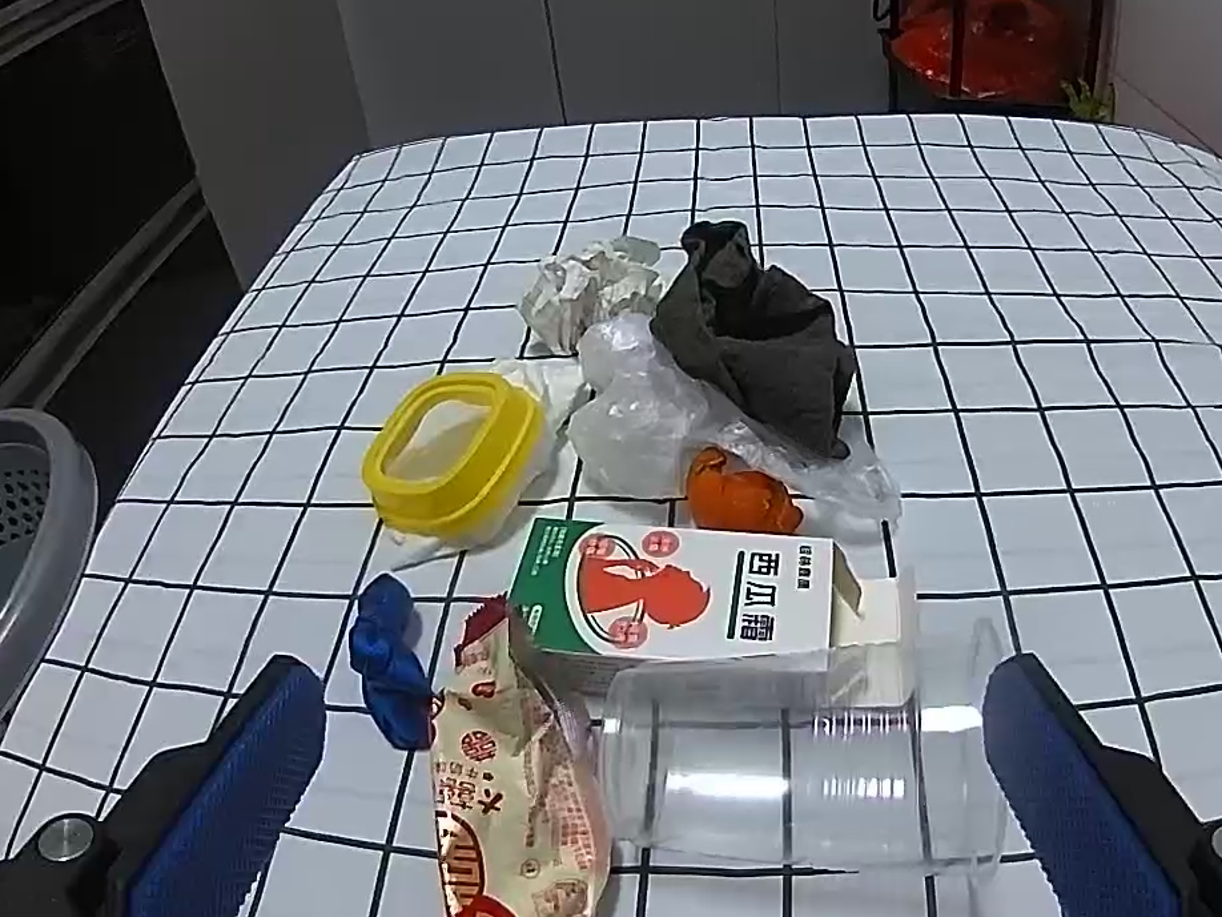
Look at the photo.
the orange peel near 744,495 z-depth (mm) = 276
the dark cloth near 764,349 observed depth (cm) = 29.0
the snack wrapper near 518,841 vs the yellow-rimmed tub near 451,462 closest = snack wrapper
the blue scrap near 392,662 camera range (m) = 0.236
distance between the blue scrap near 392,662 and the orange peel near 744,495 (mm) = 128
